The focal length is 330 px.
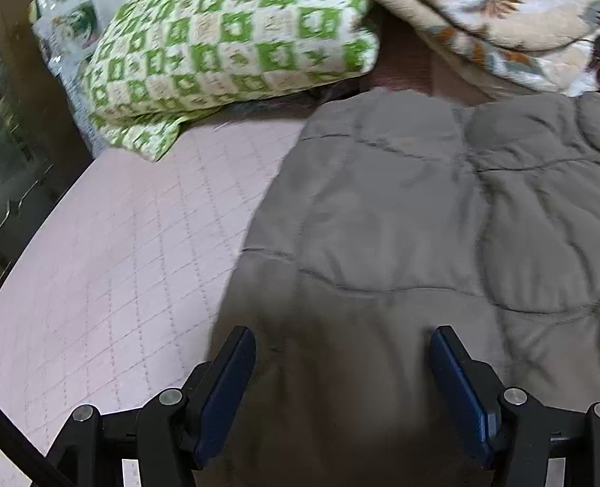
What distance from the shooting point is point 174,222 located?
1.139ft

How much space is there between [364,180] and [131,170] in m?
0.417

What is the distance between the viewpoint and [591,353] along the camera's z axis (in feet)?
0.260

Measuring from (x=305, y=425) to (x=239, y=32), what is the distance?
1.211 feet

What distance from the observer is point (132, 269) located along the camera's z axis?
311 millimetres

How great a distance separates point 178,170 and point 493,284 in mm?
403

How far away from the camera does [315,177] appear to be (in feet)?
0.633

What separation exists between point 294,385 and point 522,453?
0.094 m

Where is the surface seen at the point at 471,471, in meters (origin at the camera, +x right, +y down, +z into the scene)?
(0.056, 0.080, 0.080)

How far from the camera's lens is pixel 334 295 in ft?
0.477

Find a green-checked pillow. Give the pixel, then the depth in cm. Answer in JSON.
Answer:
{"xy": [230, 36], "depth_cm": 31.3}

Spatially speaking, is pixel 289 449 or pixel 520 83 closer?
pixel 289 449

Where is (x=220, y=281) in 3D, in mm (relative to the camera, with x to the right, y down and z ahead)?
(-70, 32, 276)

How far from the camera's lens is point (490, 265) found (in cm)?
13.1

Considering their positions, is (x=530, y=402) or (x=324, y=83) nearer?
(x=530, y=402)

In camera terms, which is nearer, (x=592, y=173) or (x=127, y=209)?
(x=592, y=173)

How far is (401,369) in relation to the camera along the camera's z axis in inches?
4.49

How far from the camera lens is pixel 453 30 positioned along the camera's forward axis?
267 mm
